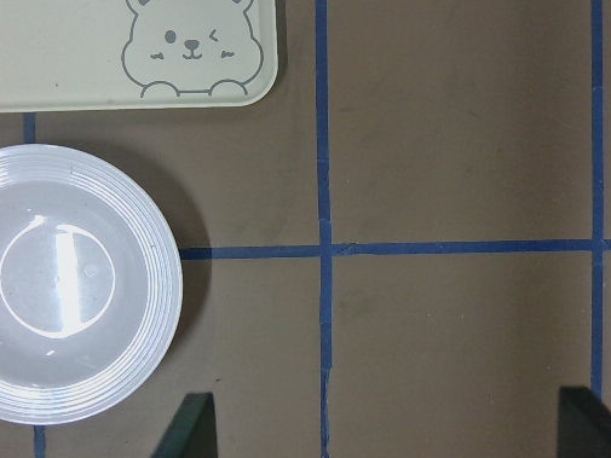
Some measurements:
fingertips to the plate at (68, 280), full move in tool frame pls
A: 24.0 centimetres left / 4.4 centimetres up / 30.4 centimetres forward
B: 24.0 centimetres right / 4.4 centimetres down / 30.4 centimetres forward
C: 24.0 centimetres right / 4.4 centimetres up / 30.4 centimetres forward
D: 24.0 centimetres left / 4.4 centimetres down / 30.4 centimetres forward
D
